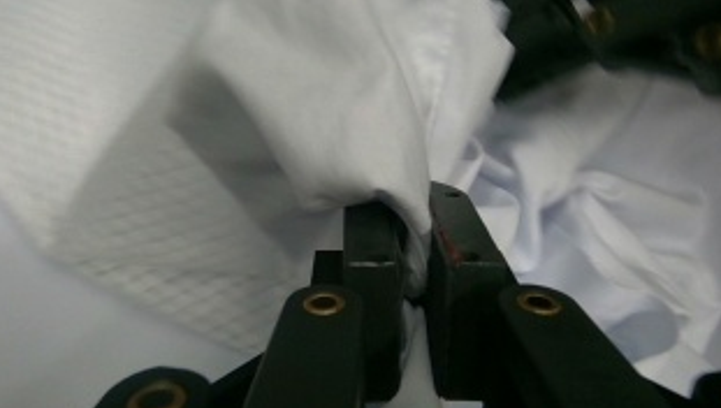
(1) Depth of pixel (31, 112) from the viewer?
Solution: Approximately 21.1 centimeters.
(2) So how far away from us is pixel (416, 77) in this picture?
Solution: Approximately 11.9 centimeters.
(3) How far is pixel (469, 235) from where the picture was taken?
Solution: Approximately 8.8 centimeters.
(4) How far into the scene is pixel (22, 300), counting from the camera?
Solution: Approximately 19.0 centimeters.
(5) I'm trying to tell which is farther from the camera, pixel (460, 249) or pixel (10, 193).
Solution: Pixel (10, 193).
(6) what is distance of pixel (351, 246) to the camera
Solution: Approximately 8.6 centimeters.
